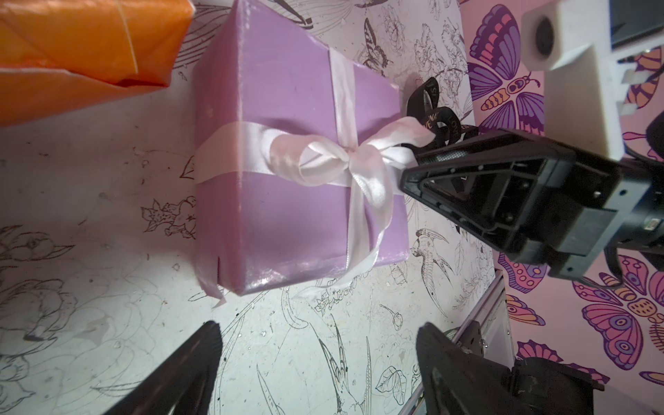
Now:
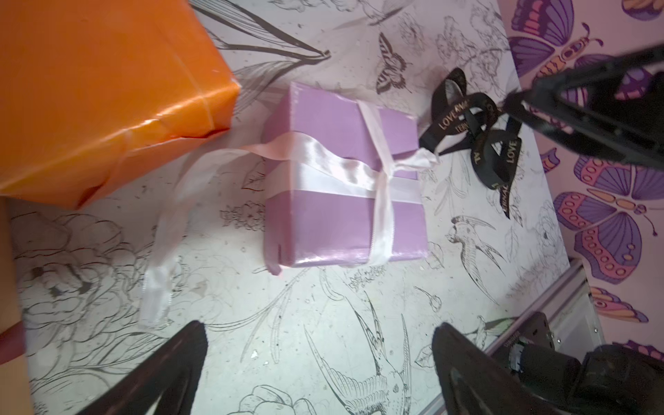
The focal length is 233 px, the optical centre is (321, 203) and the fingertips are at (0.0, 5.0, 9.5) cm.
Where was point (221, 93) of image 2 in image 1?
[157, 10]
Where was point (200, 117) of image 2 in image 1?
[110, 43]
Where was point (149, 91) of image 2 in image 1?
out of view
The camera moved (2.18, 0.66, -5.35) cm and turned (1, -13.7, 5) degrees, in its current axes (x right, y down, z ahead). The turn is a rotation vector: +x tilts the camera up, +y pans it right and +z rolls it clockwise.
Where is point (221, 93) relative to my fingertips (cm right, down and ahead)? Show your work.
Same point in image 1: (157, 10)
Lens distortion: small
With the camera's turn undone = (157, 10) rotated by (-1, 13.7, -5) degrees = (218, 51)
Parallax in y = 51 - 93 = -42 px
Pixels from centre = 51 - 203 = -152 px
Depth = (focal length × move down - pixels from centre × move ahead) / parallax = (233 × 0.66 - (-152) × (-5.35)) / (-42) = (153.78 - 813.2) / (-42) = -659.42 / (-42) = 15.7 cm
Right of the camera ≈ -6.7 cm
Down from the camera ≈ -6.9 cm
From the fingertips = (right, down, depth) - fingertips = (-6.7, -6.9, 15.7) - (0.0, 5.0, 9.5) = (-6.7, -11.9, 6.2) cm
Between the fingers? no
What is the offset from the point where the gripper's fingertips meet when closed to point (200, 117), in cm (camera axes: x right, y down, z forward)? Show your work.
Same point in image 1: (110, 43)
Lens distortion: small
With the camera's turn undone = (110, 43) rotated by (-1, 13.7, -5) degrees = (186, 87)
Parallax in y = 87 - 117 = -30 px
Pixels from centre = 87 - 203 = -116 px
Depth = (focal length × move down - pixels from centre × move ahead) / parallax = (233 × 0.66 - (-116) × (-5.35)) / (-30) = (153.78 - 620.6) / (-30) = -466.82 / (-30) = 15.6 cm
Right of the camera ≈ -8.0 cm
Down from the camera ≈ -5.4 cm
From the fingertips = (right, down, depth) - fingertips = (-8.0, -5.4, 15.6) - (0.0, 5.0, 9.5) = (-8.0, -10.4, 6.1) cm
Between the fingers? no
